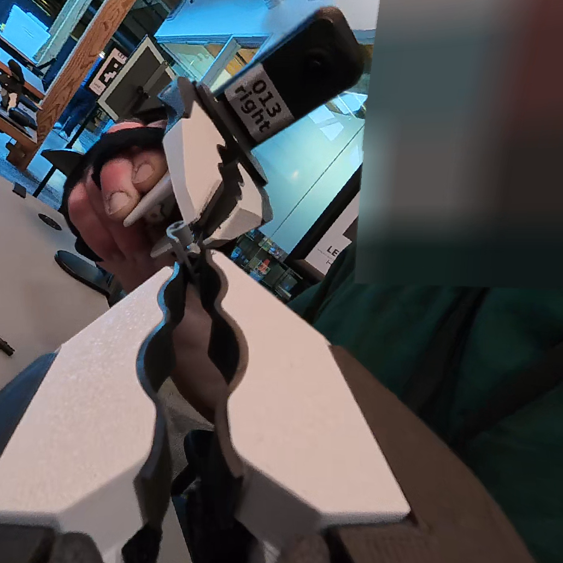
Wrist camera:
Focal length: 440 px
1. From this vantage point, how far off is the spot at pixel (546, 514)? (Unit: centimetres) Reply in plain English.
The spot at pixel (546, 514) sits 23.7 centimeters from the camera.
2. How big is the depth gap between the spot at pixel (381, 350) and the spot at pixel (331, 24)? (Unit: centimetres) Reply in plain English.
The depth gap between the spot at pixel (331, 24) and the farther spot at pixel (381, 350) is 7.3 centimeters.
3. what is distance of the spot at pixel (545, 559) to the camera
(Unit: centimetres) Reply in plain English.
Measured from the camera, the spot at pixel (545, 559) is 22.7 centimeters away.
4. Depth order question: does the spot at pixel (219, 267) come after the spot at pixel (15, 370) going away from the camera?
no
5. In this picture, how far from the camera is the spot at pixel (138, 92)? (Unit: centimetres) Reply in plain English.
By my estimate, the spot at pixel (138, 92) is 165.4 centimeters from the camera.
